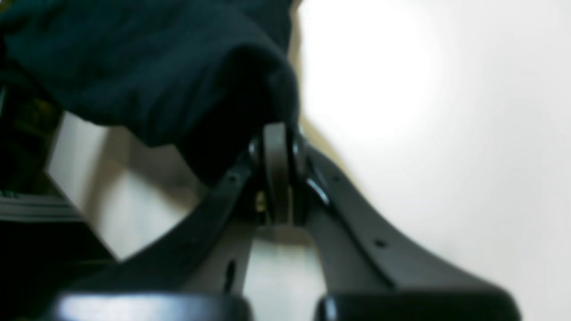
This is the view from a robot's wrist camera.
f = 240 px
Q: Need the farther of the surface at (95, 223) and the surface at (347, 190) from the camera. Reply in plain English.
A: The surface at (95, 223) sits farther back.
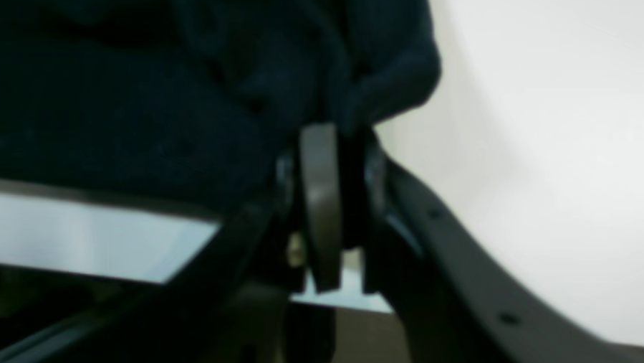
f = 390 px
Q: Need the farther of the surface at (83, 256) and the surface at (627, 291) from the camera. Reply in plain English.
A: The surface at (83, 256) sits farther back.
